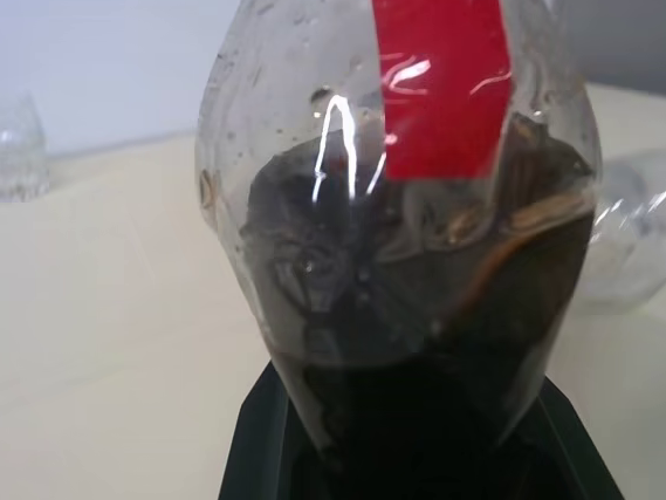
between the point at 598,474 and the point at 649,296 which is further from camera point at 649,296
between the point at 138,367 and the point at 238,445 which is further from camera point at 138,367
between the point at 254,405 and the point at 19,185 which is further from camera point at 19,185
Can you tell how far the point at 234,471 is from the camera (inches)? 2.4
